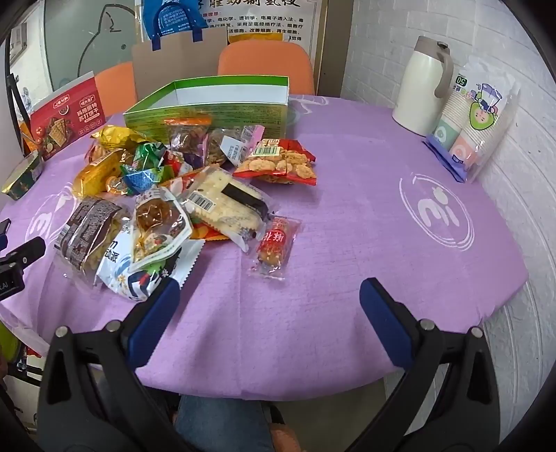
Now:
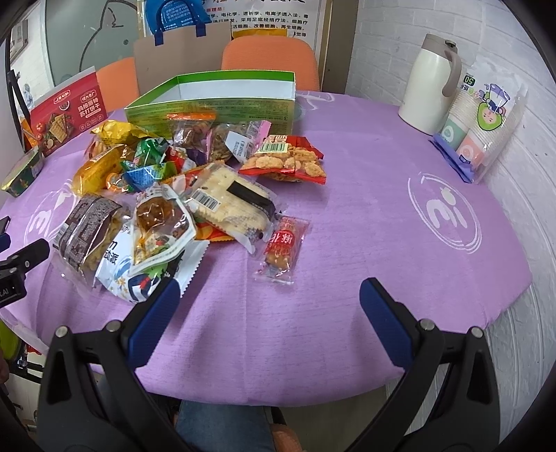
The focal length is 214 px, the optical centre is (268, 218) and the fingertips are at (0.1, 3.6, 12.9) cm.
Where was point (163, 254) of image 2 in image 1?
[161, 252]
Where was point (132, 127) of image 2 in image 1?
[131, 132]
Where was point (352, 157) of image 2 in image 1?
[345, 159]
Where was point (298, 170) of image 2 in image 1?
[289, 173]
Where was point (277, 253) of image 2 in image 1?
[269, 251]
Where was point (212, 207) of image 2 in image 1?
[207, 208]
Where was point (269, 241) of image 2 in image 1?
[262, 240]
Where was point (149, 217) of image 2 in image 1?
[148, 217]
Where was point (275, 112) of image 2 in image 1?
[268, 116]
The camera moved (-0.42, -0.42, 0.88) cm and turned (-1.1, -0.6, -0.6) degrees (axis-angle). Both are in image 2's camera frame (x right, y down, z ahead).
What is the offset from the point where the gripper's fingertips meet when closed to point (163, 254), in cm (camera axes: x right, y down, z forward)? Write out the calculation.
Same point in image 1: (161, 252)
Lens distortion: too large to triangulate
Depth by eye ≈ 13.7 cm
Right of the camera ≈ -7.4 cm
Down from the camera ≈ 2.5 cm
From the fingertips = (right, down, depth) - fingertips = (-7.4, 2.5, 13.7) - (0.1, 3.6, 12.9) = (-7.5, -1.1, 0.8) cm
Is that point where the fingertips would close? no
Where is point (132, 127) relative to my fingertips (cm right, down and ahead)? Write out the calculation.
Same point in image 1: (131, 132)
Lens distortion: too large to triangulate
Depth by eye ≈ 22.9 cm
Right of the camera ≈ -18.4 cm
Down from the camera ≈ -12.4 cm
From the fingertips = (right, down, depth) - fingertips = (-18.4, -12.4, 22.9) - (0.1, 3.6, 12.9) = (-18.5, -16.0, 10.0) cm
Is that point where the fingertips would close? no
